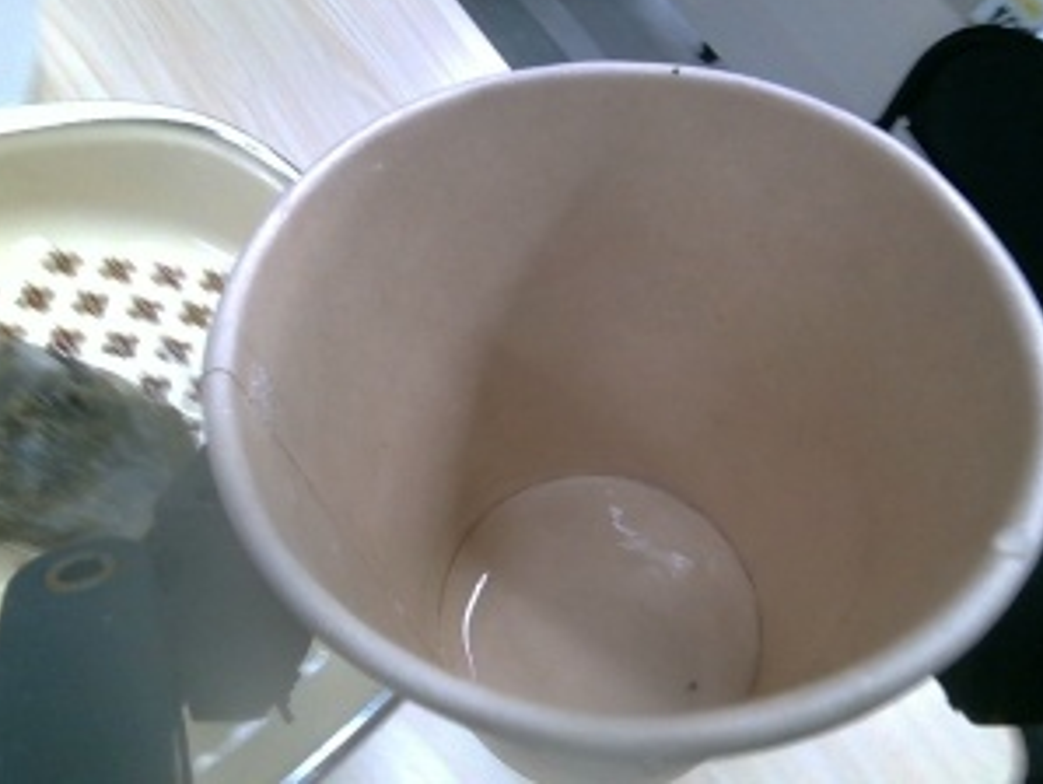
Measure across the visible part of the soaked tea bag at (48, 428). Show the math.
Physical size ≈ 3.9 cm
Endpoints: (9, 539), (73, 361)
Apparent size = sqrt((73 - 9)^2 + (539 - 361)^2) = 189 px
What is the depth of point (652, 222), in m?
0.102
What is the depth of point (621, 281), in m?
0.113
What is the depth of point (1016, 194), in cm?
74.0
